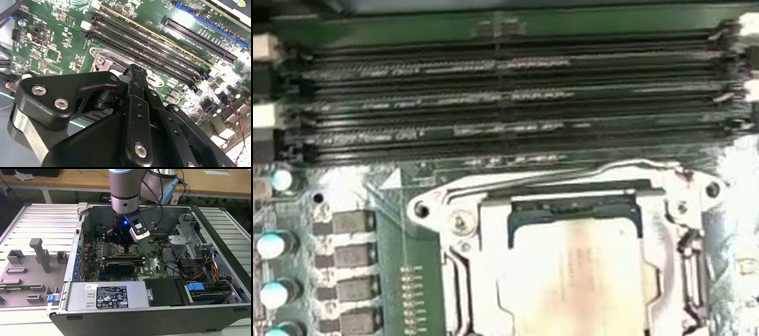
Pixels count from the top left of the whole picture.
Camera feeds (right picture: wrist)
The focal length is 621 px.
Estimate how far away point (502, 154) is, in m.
0.197
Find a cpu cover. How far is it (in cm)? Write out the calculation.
Pixel: (476, 238)
Edges: (443, 296), (705, 277)
Apparent span = sqrt((705 - 443)**2 + (296 - 277)**2) = 263 px
True span ~ 8.3 cm
Distance from the camera = focal length * true span / apparent span = 621 * 8.3 / 263 = 19.6 cm
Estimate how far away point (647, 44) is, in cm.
20.0
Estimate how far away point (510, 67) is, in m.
0.198
